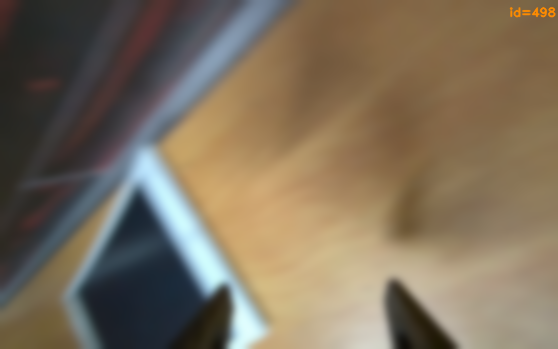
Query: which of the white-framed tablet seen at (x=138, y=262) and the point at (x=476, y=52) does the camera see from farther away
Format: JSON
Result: {"estimate": "white-framed tablet seen at (x=138, y=262)"}
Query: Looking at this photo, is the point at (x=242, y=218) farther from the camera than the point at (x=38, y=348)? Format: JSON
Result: {"estimate": false}
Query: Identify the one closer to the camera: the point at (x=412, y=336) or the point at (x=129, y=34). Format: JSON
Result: {"estimate": "point at (x=412, y=336)"}
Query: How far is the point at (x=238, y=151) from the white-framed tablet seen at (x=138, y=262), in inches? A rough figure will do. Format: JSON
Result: {"estimate_in": 6}
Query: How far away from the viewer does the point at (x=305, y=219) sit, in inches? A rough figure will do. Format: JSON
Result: {"estimate_in": 5}
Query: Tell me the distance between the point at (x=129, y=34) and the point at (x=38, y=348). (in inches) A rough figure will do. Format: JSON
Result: {"estimate_in": 19}
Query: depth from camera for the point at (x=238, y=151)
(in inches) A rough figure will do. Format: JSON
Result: {"estimate_in": 6}
